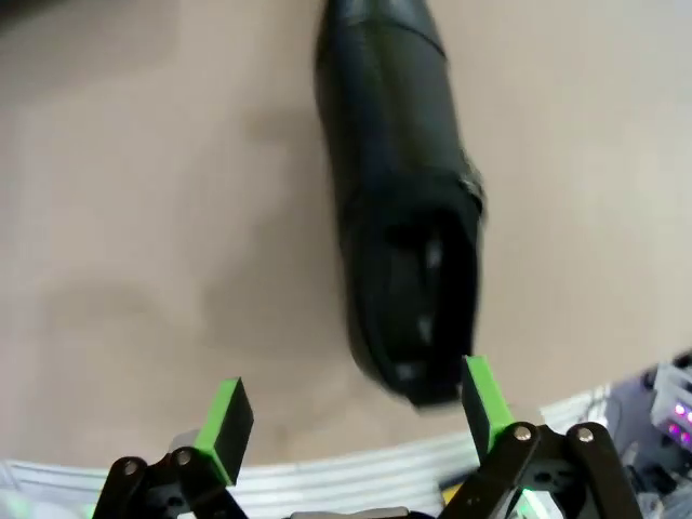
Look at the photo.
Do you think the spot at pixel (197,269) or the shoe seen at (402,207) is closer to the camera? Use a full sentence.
Between the shoe seen at (402,207) and the spot at pixel (197,269), the nearer to the camera turns out to be the shoe seen at (402,207).
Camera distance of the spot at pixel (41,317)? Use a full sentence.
In this image, the depth of the spot at pixel (41,317) is roughly 226mm.
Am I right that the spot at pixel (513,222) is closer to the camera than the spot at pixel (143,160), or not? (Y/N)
N
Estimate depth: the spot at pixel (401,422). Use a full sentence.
Measured from the camera, the spot at pixel (401,422) is 308mm away.
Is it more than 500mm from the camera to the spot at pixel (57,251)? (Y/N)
N
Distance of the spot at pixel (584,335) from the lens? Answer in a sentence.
The camera's distance to the spot at pixel (584,335) comes out to 334mm.
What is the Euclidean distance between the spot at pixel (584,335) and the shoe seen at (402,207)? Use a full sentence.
Between the spot at pixel (584,335) and the shoe seen at (402,207), the distance is 279mm.
